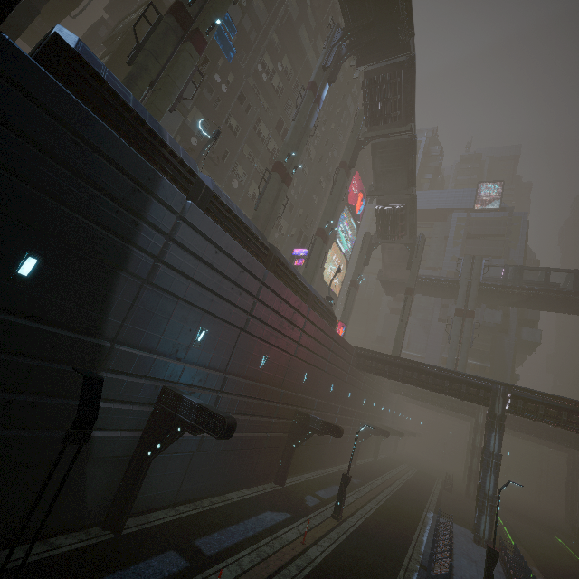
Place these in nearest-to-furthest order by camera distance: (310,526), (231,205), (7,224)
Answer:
(7,224)
(231,205)
(310,526)

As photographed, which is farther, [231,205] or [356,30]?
[356,30]

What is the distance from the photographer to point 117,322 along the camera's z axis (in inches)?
388

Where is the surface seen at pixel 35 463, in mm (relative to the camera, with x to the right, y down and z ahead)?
(-7403, 5080, 8445)

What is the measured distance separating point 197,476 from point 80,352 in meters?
8.96

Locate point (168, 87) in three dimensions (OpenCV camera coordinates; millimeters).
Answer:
(-6079, -10176, 14570)

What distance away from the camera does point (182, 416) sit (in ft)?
34.3

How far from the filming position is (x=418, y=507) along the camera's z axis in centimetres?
2612

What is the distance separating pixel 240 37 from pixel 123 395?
3163cm

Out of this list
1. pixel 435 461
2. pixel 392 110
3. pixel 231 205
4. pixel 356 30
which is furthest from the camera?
pixel 435 461

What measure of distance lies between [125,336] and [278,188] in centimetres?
1687

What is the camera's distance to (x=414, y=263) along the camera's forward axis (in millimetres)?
37875

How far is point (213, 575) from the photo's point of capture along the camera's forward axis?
968 cm

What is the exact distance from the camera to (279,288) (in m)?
17.3

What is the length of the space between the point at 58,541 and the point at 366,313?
2588 inches

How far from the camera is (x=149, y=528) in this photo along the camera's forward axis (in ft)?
35.7

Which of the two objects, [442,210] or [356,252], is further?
[356,252]

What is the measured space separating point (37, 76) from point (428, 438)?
8908cm

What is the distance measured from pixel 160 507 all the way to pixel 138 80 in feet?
62.8

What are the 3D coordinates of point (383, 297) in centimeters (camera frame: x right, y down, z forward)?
(2307, 189, 7131)

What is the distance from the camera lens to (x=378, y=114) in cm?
3012

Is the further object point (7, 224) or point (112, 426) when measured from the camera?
point (112, 426)

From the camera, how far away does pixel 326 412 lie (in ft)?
87.4
